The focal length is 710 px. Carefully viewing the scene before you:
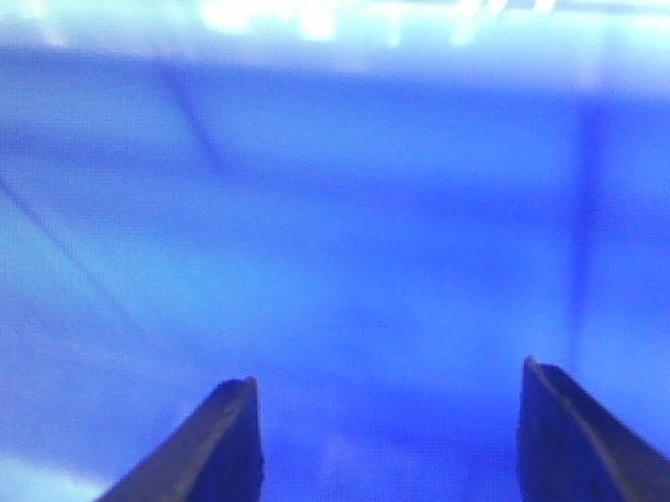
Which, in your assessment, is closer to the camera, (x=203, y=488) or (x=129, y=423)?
(x=203, y=488)

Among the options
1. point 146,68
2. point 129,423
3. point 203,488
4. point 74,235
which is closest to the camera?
point 203,488

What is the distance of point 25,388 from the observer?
283mm

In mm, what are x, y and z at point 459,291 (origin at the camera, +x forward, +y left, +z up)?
(152, -27, -9)

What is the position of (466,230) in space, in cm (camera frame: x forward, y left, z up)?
(13.3, -2.5, 0.4)

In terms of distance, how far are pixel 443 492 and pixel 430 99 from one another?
0.16m

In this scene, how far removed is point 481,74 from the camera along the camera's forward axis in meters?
0.11

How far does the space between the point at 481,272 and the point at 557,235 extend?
2.2 cm

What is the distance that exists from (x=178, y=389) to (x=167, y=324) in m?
0.05

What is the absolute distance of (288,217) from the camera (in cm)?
15.0

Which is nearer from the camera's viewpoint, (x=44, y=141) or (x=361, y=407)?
(x=44, y=141)

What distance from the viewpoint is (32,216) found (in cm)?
19.3

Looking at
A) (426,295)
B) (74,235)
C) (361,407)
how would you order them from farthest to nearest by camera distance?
1. (361,407)
2. (74,235)
3. (426,295)

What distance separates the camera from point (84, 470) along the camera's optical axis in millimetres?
262

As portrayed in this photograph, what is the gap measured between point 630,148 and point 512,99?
19 millimetres

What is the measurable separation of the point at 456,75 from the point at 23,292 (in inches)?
7.42

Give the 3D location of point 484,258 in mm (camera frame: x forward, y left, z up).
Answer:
(139, -29, -1)

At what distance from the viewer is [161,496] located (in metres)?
0.08

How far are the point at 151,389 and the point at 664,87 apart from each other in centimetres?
22.2

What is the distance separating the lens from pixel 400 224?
0.14m

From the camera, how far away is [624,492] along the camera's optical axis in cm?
7.6

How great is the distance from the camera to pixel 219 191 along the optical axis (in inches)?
5.94

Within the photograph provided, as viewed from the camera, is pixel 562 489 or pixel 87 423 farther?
pixel 87 423
